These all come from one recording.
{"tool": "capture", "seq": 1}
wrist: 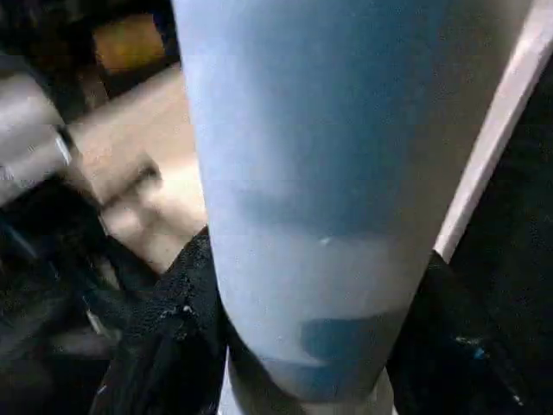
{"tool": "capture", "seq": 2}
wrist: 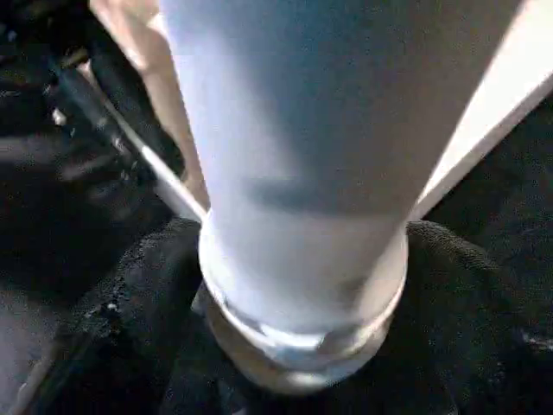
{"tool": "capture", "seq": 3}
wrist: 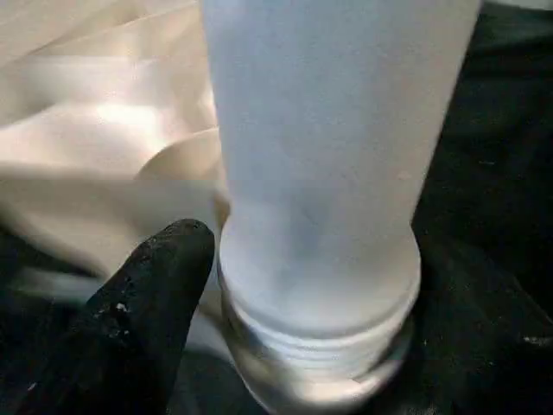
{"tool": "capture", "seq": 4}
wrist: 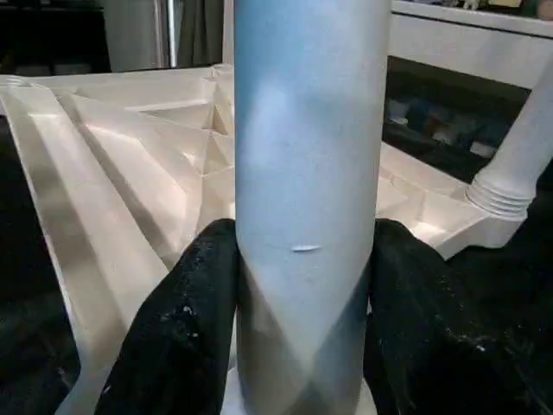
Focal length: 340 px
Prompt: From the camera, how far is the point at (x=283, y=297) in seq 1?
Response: 6.0 cm

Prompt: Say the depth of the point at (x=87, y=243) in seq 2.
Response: 13.9 cm

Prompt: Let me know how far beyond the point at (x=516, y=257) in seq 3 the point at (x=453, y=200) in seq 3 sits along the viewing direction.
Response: 3.0 cm

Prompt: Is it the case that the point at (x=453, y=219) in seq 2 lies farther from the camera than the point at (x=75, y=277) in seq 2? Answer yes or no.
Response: yes

